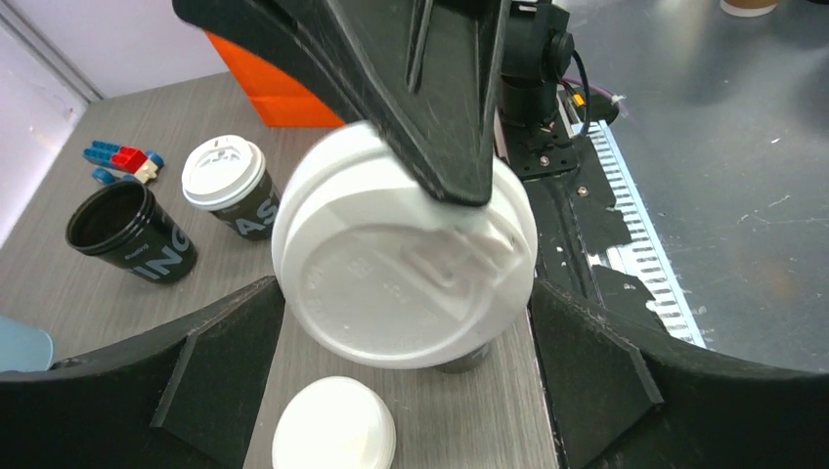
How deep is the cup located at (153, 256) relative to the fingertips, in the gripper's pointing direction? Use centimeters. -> 18.8 cm
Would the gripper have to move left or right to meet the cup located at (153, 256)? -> left
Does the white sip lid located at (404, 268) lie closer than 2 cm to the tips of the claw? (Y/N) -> N
